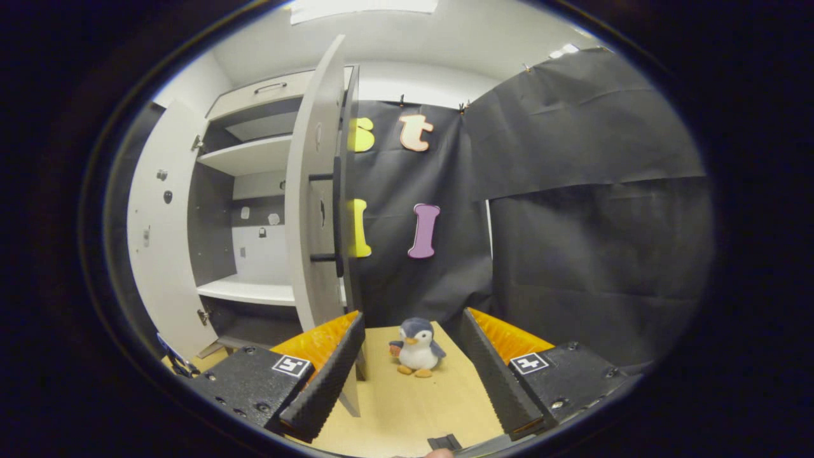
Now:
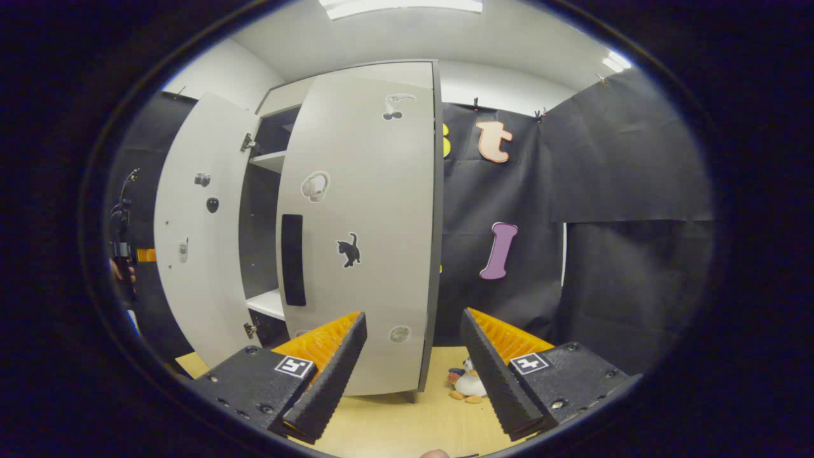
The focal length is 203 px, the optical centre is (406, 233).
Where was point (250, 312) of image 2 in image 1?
[202, 298]
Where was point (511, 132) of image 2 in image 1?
[432, 124]
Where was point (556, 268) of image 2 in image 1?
[484, 244]
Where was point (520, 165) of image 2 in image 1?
[440, 152]
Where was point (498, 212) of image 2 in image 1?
[420, 195]
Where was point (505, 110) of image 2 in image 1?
[429, 104]
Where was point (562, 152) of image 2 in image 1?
[481, 138]
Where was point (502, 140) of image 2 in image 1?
[423, 131]
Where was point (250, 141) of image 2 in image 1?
[198, 142]
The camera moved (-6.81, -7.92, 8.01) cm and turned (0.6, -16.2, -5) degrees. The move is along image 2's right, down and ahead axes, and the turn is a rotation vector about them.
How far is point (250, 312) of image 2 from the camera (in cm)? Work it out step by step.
Same point in image 1: (202, 298)
Lens distortion: too large to triangulate
Depth by eye ~ 43.3 cm
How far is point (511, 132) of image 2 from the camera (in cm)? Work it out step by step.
Same point in image 1: (432, 124)
Lens distortion: too large to triangulate
Depth by eye ~ 89.3 cm
